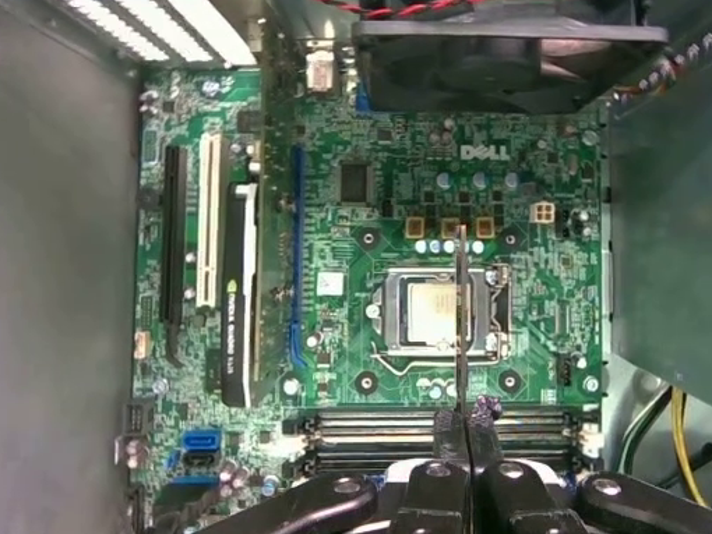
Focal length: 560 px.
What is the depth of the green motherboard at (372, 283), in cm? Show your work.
True size ≈ 24.3 cm
Edge pixels: (137, 283), (599, 283)
Apparent size = 599 − 137 = 462 px
Depth = focal length × true size ÷ apparent size = 560 × 24.3 ÷ 462 = 29.5 cm
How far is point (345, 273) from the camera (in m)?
0.291
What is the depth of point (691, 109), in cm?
22.2
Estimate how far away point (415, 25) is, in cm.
15.3
